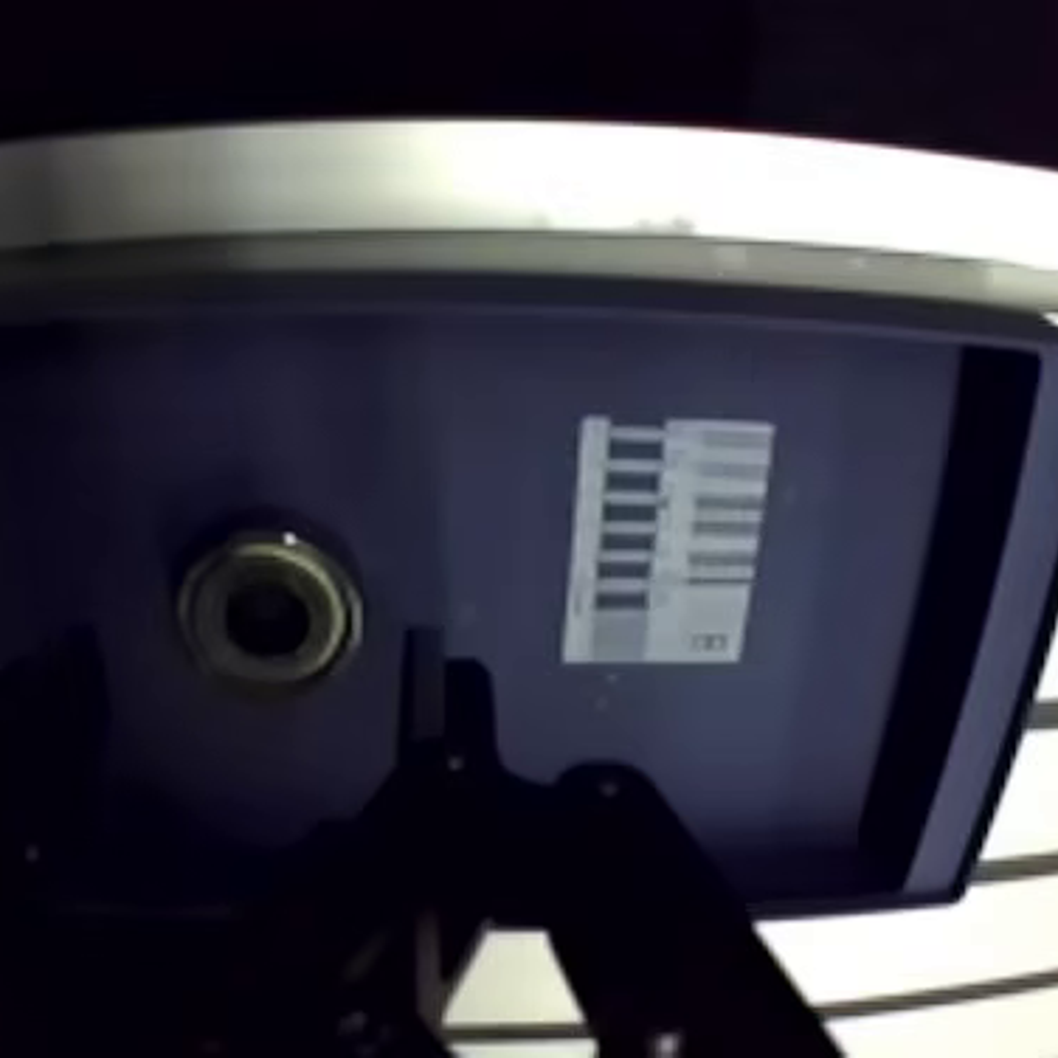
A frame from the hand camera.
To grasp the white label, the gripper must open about 4 cm.
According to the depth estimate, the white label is 19 cm from the camera.
